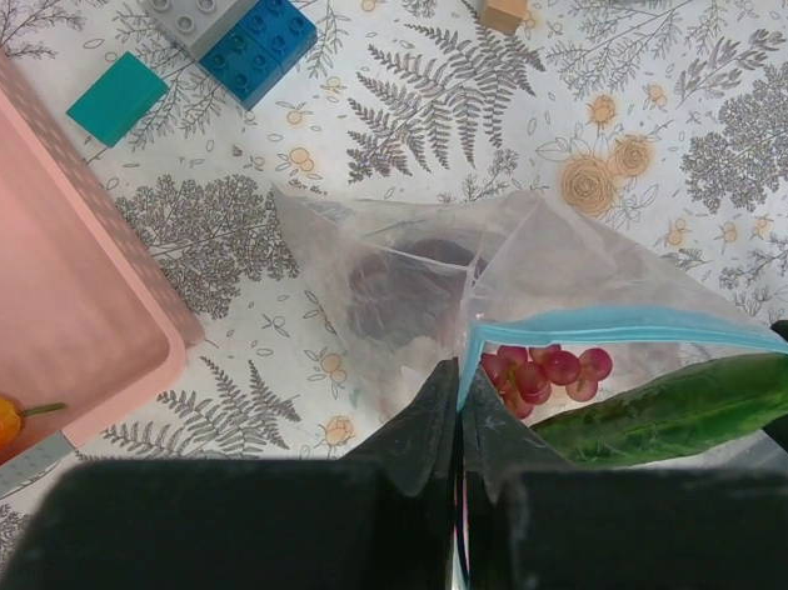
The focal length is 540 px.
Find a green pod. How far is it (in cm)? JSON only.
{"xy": [713, 400], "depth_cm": 17.6}
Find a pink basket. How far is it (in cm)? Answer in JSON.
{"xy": [65, 321], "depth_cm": 31.0}
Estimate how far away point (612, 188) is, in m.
0.39
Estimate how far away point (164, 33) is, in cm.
31.9
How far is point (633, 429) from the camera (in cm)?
19.6
